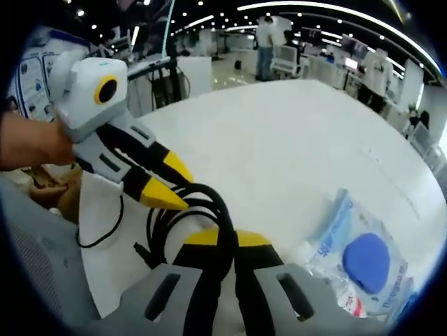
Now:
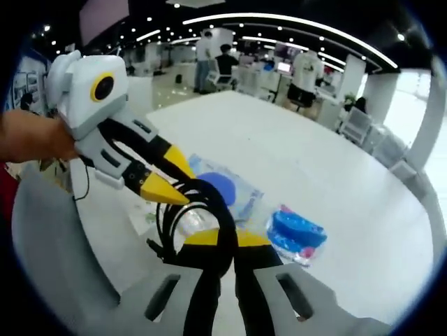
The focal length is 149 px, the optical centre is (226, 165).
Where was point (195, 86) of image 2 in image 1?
[257, 73]
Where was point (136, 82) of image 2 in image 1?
[193, 62]
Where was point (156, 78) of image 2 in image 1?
[213, 62]
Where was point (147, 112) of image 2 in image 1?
[205, 95]
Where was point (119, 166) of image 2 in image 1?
moved
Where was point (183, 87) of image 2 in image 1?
[241, 75]
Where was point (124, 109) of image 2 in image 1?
moved
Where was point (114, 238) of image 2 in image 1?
out of view
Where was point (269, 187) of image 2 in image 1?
out of view
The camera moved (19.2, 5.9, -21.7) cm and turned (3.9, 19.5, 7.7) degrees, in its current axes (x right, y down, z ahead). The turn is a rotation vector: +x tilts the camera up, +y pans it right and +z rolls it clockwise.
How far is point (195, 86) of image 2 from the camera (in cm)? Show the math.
Match in image 1: (257, 73)
Lens distortion: too large to triangulate
Estimated depth ≈ 339.9 cm
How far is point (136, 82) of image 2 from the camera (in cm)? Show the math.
Match in image 1: (193, 62)
Lens distortion: too large to triangulate
Estimated depth ≈ 148.5 cm
